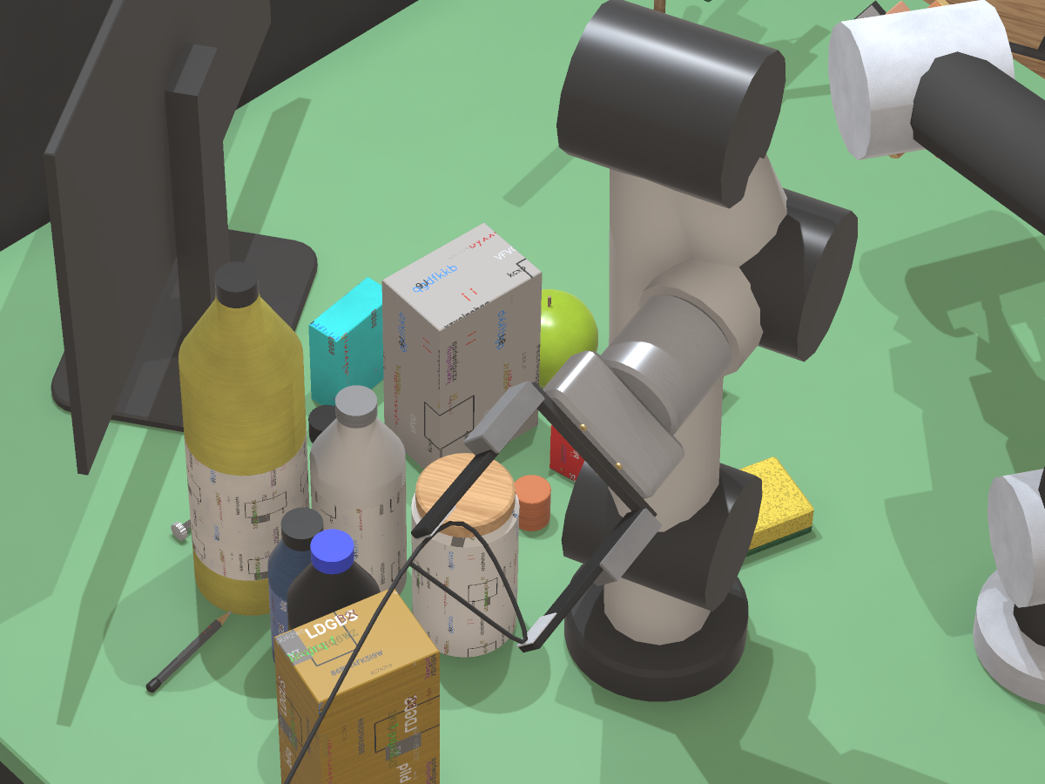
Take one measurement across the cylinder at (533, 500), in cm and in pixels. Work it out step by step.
Physical size ≈ 4.2 cm
Edges: (531, 474), (537, 530)
Size in pixels = √((537 − 531)² + (530 − 474)²) = 56 px
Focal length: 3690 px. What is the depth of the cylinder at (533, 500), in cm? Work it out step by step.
Depth = focal length × physical size / size in pixels = 3690 × 4.2 / 56 = 276.8 cm
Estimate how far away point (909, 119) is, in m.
2.517
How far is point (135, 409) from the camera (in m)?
2.866
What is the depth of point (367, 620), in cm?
251.1
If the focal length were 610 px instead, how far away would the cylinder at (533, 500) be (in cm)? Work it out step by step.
Depth = focal length × physical size / size in pixels = 610 × 4.2 / 56 = 45.8 cm
